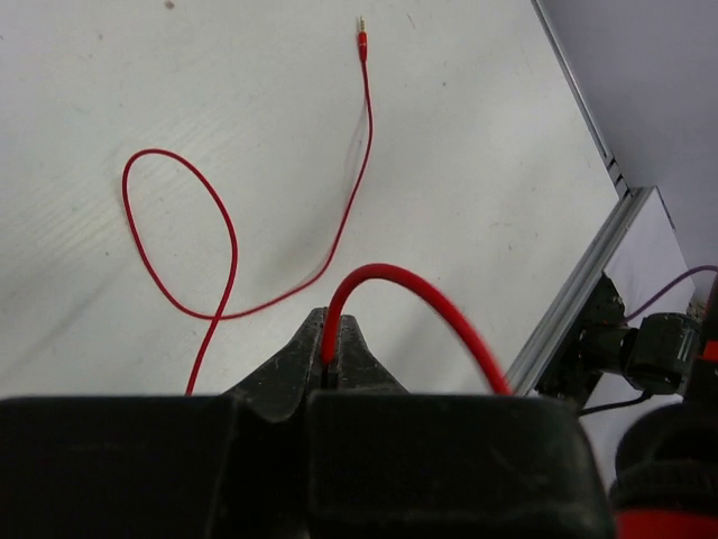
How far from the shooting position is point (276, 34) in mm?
359

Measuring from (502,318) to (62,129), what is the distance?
451mm

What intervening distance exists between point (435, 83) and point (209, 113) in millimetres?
239

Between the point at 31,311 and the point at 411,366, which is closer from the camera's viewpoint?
the point at 31,311

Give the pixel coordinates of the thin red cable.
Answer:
(387, 270)

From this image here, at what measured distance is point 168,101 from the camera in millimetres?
317

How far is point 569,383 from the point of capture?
1.847 ft

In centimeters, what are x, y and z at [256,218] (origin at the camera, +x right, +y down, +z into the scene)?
(-7.6, -4.4, 35.4)

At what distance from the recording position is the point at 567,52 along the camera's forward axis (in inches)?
23.52

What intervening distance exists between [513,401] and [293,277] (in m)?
0.342

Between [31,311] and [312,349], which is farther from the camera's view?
[31,311]

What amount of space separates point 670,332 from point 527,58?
35.4 cm

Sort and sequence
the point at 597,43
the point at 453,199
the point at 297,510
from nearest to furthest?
the point at 297,510
the point at 453,199
the point at 597,43

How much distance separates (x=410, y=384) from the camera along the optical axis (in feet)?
1.438

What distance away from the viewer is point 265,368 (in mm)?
96

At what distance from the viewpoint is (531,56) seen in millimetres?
527

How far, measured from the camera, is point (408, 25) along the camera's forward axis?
430 millimetres

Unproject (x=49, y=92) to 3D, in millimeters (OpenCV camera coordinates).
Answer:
(-193, -116, 280)
